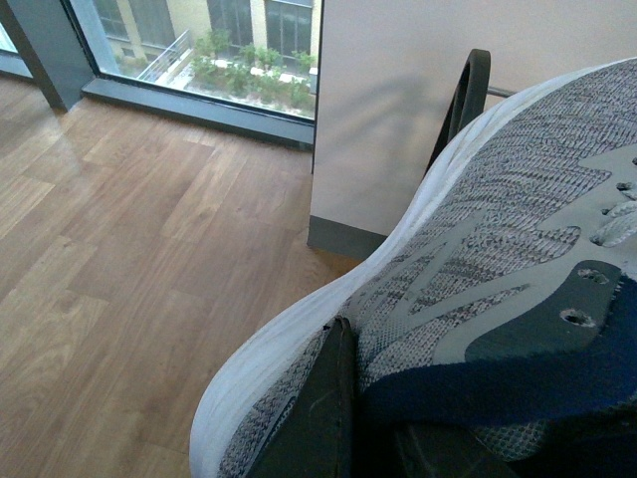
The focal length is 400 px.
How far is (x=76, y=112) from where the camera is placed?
118.9 centimetres

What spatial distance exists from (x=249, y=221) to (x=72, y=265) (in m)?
0.398

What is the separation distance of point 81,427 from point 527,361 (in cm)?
79.4

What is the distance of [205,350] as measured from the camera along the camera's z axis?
29.62 inches

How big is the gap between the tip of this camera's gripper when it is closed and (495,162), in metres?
0.074

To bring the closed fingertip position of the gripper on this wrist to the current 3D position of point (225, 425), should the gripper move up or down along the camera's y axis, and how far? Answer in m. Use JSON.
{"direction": "down", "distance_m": 0.031}

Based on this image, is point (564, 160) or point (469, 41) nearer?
point (564, 160)

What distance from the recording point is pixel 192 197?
0.994 meters

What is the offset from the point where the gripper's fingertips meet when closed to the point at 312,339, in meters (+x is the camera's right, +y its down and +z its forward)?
(-0.010, 0.004, 0.005)

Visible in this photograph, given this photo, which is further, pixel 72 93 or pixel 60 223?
pixel 72 93

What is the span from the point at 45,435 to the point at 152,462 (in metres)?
0.192

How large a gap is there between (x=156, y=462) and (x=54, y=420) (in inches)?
7.83

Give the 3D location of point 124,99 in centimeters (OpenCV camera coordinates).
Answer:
(-58.0, -43.6, 118.5)

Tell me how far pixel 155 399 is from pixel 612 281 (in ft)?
2.477

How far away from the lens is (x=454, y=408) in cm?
6.3

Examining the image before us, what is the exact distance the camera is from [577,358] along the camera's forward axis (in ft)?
0.209

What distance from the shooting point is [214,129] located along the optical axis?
116.2 centimetres

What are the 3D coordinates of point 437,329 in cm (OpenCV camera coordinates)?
(2.2, 1.5, 7.2)

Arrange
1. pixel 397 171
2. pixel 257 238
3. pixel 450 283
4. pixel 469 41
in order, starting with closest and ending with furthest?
pixel 450 283
pixel 469 41
pixel 397 171
pixel 257 238

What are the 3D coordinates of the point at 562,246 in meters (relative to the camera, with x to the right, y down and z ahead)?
(0.053, 0.001, 0.085)

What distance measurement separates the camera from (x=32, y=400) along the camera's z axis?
2.261ft

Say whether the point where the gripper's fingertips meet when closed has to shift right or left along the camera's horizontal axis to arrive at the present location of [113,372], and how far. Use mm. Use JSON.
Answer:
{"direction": "left", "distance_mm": 382}

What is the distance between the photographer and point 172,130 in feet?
3.774

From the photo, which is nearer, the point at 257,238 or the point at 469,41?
the point at 469,41

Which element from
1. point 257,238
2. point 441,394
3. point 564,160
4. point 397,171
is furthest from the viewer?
point 257,238

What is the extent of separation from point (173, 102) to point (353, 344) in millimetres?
1265

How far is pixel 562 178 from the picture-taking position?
0.106 m
